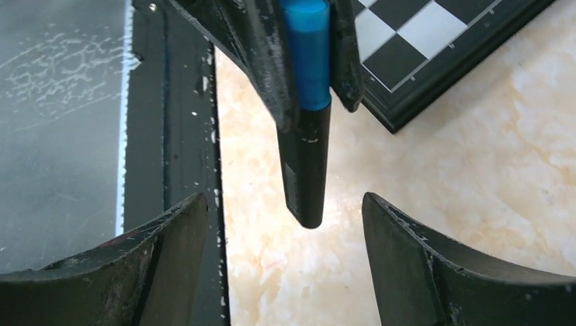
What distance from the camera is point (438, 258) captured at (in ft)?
0.264

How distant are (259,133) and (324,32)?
23.7 centimetres

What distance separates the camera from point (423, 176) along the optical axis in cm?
26.0

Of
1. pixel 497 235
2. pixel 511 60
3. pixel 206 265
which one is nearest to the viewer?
pixel 497 235

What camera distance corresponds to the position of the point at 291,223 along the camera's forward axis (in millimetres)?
292

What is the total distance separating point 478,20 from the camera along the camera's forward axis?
234 mm

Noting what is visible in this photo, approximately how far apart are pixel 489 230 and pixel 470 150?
0.198 ft

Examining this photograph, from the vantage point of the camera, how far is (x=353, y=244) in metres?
0.268

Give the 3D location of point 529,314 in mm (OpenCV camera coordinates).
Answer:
(37, 23, 50)

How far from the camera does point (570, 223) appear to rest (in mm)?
217

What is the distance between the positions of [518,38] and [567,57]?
1.44 inches

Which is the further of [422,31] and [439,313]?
[422,31]

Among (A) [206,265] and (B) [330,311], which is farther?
(A) [206,265]

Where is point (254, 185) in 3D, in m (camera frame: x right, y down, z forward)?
(-0.032, 0.021, 0.316)

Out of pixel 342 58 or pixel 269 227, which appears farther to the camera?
pixel 269 227

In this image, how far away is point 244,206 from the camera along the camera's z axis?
0.314 m

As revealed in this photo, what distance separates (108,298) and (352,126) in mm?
250

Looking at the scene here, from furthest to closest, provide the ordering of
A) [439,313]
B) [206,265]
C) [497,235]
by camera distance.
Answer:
1. [206,265]
2. [497,235]
3. [439,313]

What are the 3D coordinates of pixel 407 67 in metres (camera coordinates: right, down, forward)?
(0.089, -0.071, 0.246)

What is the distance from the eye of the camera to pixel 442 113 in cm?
26.6

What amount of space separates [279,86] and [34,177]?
1.544ft

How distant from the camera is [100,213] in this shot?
37.5 cm

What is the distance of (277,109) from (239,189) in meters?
0.229
